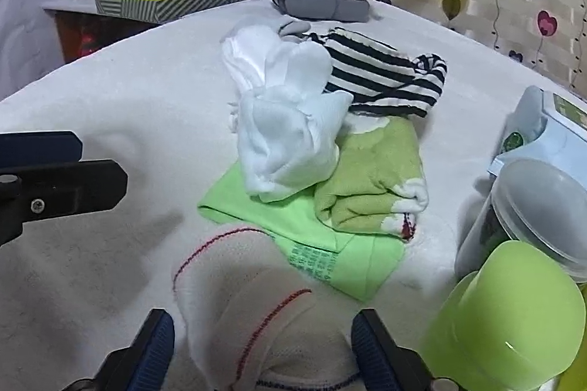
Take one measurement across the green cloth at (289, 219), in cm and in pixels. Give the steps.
Physical size ≈ 10.7 cm
Edges: (218, 180), (389, 275)
Size in pixels = √((389 − 218)² + (275 − 180)²) = 196 px
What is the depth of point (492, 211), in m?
0.137
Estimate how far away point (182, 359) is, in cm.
14.0
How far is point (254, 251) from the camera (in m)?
0.125
